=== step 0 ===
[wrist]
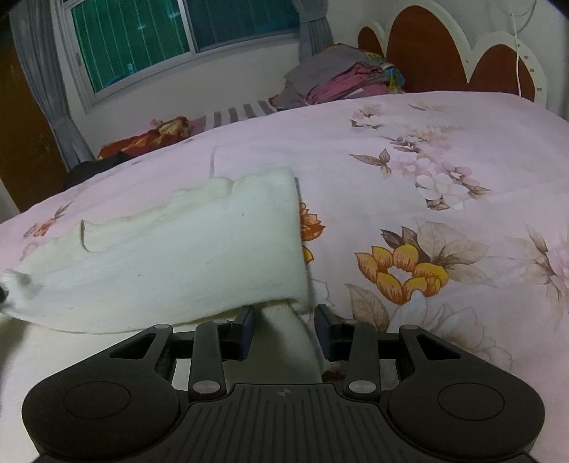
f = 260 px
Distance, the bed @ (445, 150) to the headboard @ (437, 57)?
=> 101.1 centimetres
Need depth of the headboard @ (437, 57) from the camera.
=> 79.7 centimetres
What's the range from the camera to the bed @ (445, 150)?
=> 27.0 centimetres
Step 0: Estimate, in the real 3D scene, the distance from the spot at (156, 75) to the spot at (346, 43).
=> 128.6 centimetres
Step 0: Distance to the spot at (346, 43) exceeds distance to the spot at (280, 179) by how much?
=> 110.3 centimetres
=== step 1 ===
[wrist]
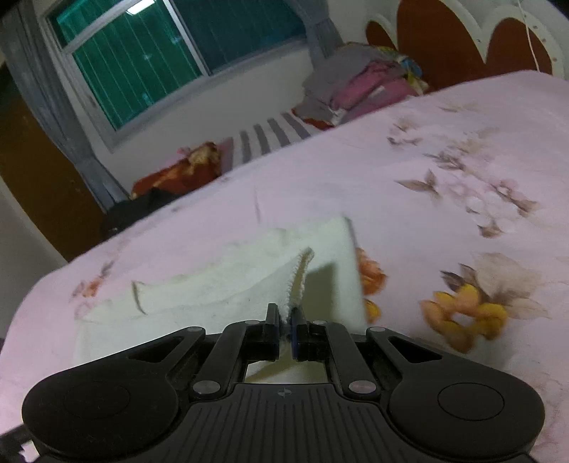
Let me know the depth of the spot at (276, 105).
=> 159.0 centimetres
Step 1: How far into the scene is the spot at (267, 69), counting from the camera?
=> 143.5 centimetres
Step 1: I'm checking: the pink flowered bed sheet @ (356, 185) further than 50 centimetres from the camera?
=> no
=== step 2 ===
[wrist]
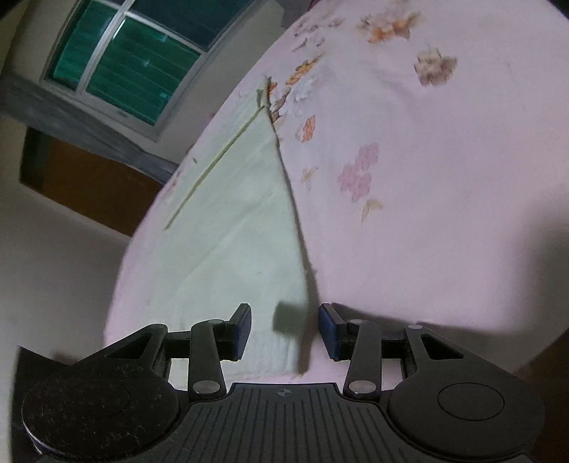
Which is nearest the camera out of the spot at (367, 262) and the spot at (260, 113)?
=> the spot at (367, 262)
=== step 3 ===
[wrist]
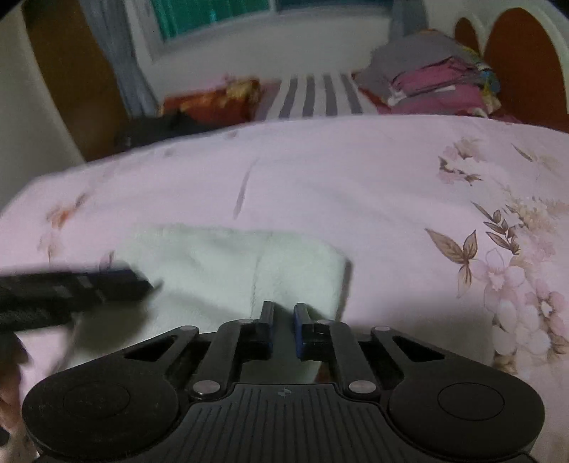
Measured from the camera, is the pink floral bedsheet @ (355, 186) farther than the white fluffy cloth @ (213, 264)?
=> yes
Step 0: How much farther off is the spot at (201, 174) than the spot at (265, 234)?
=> 9.7 centimetres
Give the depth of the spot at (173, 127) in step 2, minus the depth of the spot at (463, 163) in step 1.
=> 168.7 centimetres
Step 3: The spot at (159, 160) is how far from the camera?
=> 34.7 centimetres
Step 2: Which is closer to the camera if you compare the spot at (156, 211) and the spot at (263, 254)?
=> the spot at (263, 254)
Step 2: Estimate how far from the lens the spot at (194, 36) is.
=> 145.9 centimetres
